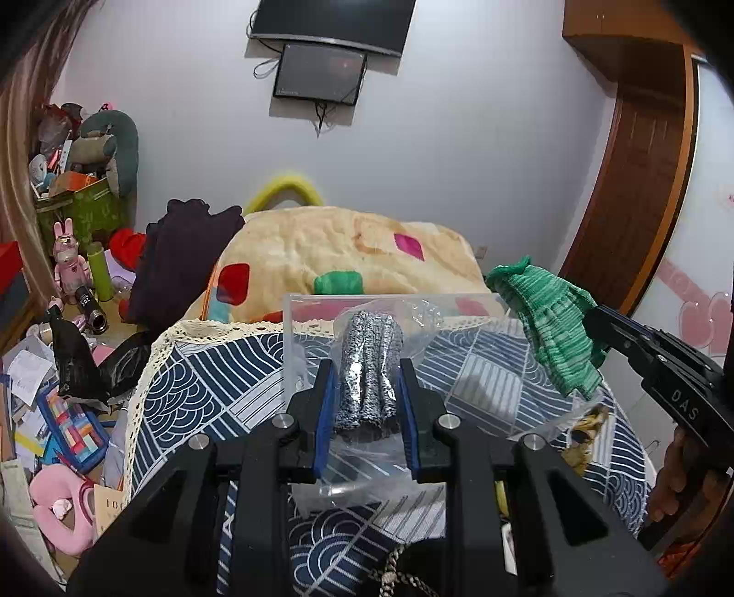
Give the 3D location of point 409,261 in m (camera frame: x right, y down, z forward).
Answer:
(0.104, -0.089, 0.687)

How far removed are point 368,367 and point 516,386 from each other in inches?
9.59

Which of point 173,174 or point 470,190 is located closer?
point 173,174

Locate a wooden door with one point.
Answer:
(642, 161)

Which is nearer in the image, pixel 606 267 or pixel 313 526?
pixel 313 526

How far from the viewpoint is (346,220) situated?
743 mm

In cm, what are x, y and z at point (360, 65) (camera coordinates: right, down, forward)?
(-3.4, -107.6, 98.8)

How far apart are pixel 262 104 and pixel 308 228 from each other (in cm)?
93.6

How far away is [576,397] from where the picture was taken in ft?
0.809

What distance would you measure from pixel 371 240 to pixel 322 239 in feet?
0.416

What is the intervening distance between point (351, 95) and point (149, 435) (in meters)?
1.404

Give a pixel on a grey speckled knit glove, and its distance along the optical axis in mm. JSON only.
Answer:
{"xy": [369, 363], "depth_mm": 112}

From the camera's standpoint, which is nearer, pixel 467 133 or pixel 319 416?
pixel 319 416

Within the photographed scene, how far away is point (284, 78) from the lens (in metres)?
0.960

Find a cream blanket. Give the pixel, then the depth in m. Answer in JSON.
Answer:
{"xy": [349, 248], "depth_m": 0.663}

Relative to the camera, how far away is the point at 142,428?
171mm

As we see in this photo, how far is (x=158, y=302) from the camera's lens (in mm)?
473

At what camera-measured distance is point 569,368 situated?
13.4 centimetres

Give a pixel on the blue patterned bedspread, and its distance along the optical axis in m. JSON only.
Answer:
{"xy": [220, 381], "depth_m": 0.228}

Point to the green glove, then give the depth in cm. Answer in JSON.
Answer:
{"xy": [551, 322], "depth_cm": 15.0}

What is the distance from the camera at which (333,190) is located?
1.427 m

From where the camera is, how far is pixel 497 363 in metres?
0.300
